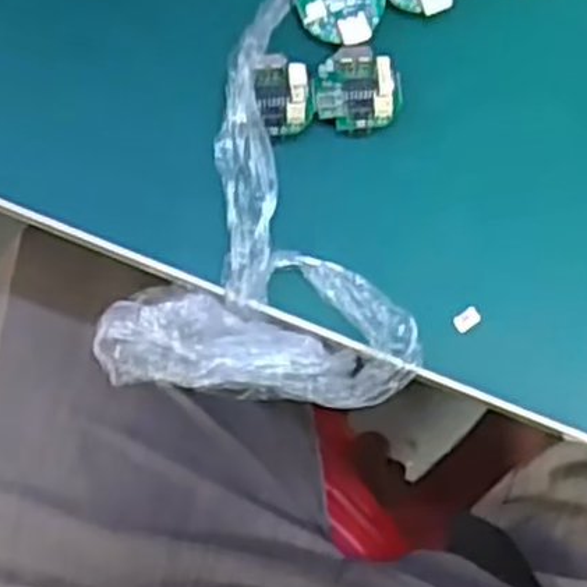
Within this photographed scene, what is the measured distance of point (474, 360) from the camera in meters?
0.268

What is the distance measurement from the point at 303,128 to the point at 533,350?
8.9 cm

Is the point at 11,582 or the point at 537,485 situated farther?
the point at 537,485

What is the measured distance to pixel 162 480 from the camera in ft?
1.368

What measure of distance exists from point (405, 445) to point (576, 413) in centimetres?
69.7

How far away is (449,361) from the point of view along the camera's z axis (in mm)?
267

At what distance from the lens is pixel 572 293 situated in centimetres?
27.6

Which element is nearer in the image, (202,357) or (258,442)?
(202,357)

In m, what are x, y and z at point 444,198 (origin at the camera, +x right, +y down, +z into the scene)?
(0.042, -0.027, 0.277)

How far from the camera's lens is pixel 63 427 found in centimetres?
41.9

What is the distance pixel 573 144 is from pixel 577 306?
0.046 m

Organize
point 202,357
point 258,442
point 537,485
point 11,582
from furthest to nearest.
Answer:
1. point 537,485
2. point 258,442
3. point 11,582
4. point 202,357

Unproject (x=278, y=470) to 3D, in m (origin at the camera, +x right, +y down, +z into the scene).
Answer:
(-0.007, 0.083, 0.454)

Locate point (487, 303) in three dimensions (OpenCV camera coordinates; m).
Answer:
(0.054, 0.003, 0.272)

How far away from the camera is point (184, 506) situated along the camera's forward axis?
420 mm

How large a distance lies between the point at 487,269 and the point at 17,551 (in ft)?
0.809

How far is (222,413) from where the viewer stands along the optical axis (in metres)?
0.441

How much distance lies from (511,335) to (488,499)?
259mm

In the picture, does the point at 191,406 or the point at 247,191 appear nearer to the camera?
the point at 247,191

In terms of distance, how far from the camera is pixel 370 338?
26.5 centimetres

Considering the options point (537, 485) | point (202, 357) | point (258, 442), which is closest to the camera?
point (202, 357)

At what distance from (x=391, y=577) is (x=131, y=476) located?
0.128m

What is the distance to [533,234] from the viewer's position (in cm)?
27.8
